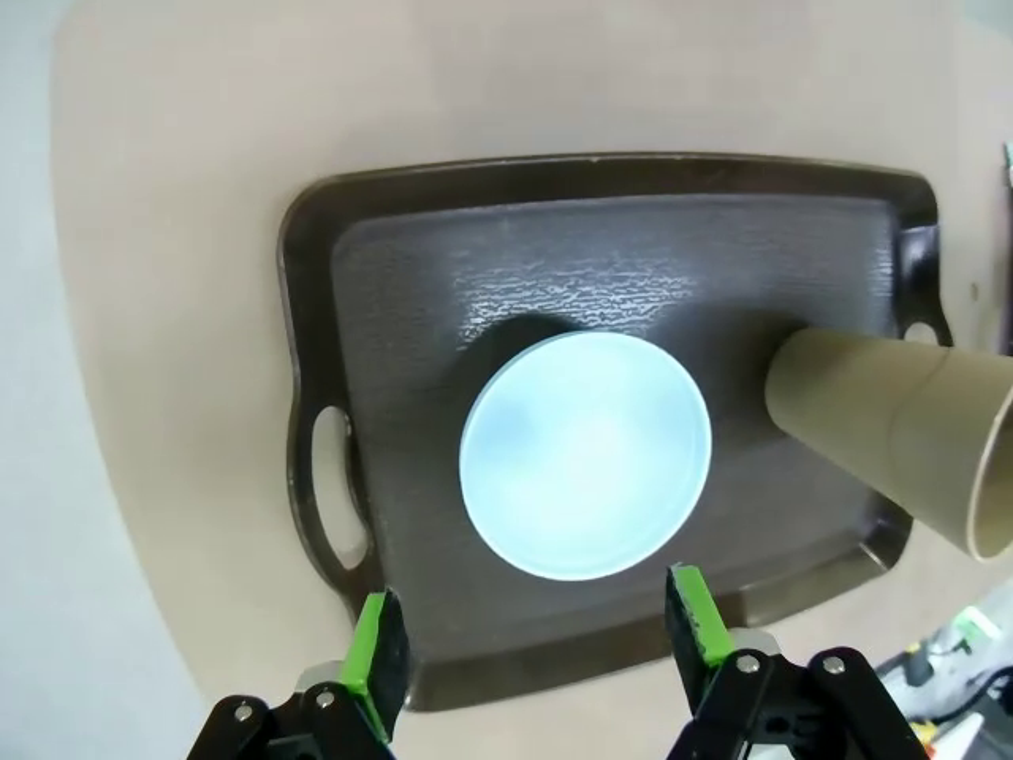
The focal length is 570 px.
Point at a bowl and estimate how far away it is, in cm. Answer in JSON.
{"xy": [586, 456], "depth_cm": 27.9}
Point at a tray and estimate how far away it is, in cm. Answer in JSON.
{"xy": [382, 317], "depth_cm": 26.2}
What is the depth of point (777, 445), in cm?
35.8
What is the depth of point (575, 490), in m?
0.278
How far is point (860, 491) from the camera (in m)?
0.403
